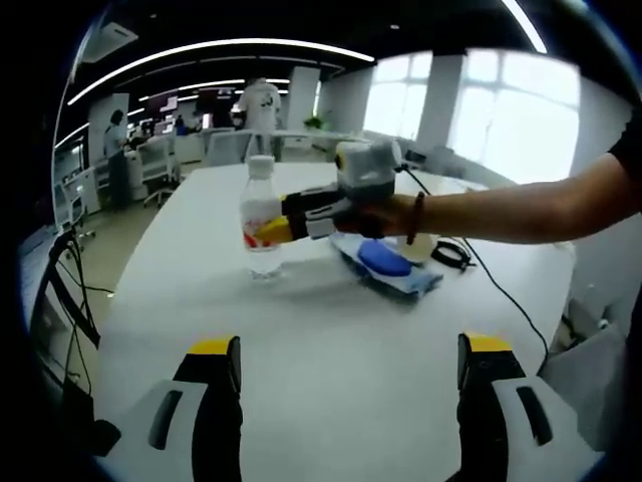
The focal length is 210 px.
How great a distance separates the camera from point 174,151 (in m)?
3.370

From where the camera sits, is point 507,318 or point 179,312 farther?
point 507,318

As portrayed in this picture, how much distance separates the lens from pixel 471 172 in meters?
2.155

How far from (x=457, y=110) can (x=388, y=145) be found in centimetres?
290.6

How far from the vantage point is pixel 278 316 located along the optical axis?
0.256 metres

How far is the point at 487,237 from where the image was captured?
0.247 meters

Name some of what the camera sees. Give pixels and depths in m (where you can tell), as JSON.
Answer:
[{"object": "pale blue cloth", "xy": [409, 283], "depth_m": 0.328}, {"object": "black cable", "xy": [471, 259]}, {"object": "white table", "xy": [331, 336], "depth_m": 0.244}, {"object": "clear water bottle", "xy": [262, 219]}]

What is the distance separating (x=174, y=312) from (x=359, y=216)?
289 mm

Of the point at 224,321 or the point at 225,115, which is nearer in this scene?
the point at 224,321

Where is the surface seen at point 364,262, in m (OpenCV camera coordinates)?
(0.041, 0.027, 0.365)

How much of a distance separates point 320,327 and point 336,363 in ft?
0.173

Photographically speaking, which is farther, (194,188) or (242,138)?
(242,138)

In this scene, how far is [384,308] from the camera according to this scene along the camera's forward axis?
29.5cm

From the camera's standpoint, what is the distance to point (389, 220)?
28.3 cm

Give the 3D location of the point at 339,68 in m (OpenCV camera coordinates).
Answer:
(-0.030, -4.692, 4.163)

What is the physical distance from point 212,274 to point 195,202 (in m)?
0.349

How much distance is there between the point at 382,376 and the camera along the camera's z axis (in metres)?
0.205

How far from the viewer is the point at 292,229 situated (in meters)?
0.241
